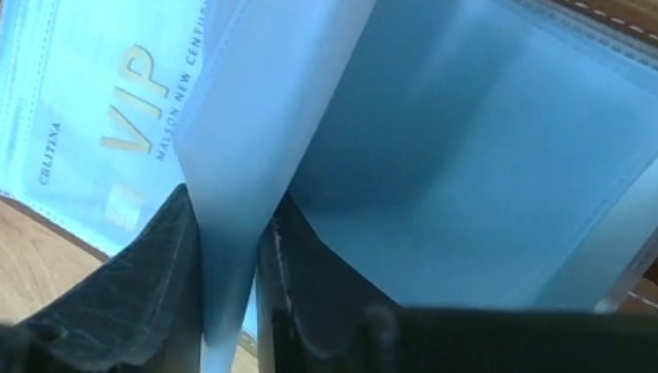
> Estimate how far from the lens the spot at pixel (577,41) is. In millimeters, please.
Approximately 113 mm
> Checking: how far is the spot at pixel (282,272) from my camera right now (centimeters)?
Approximately 9.5 cm
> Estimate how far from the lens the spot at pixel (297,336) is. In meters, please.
Approximately 0.072 m
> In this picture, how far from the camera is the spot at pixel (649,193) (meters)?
Approximately 0.118 m
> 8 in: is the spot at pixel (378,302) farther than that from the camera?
No
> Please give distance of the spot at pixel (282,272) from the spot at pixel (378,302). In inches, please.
Approximately 0.6 in
